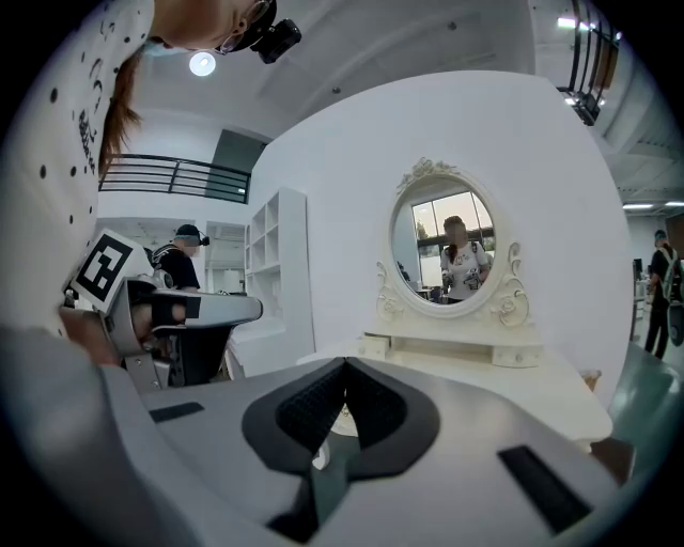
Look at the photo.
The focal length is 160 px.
Q: Q: distance between point (x=211, y=192) and point (x=381, y=322) in meters? Round it.
A: Measured point to point, point (x=211, y=192) and point (x=381, y=322) are 4.1 meters apart.
Q: Can you tell how far point (x=201, y=278) is from the camera in meters? Round it.
A: In camera coordinates, point (x=201, y=278) has a depth of 2.4 meters.
Q: Range to point (x=201, y=324) in meters? Round it.
A: The depth of point (x=201, y=324) is 0.1 meters.
Q: If I'm looking through this camera, how far away is point (x=381, y=322) in meters? Round it.
A: In camera coordinates, point (x=381, y=322) has a depth of 0.8 meters.
Q: What is the distance between point (x=201, y=324) and point (x=201, y=278), measured point to point in meters? Round it.
A: The distance of point (x=201, y=324) from point (x=201, y=278) is about 3.4 meters.
Q: Range to point (x=245, y=217) in meters? Round it.
A: Point (x=245, y=217) has a depth from the camera of 2.9 meters.
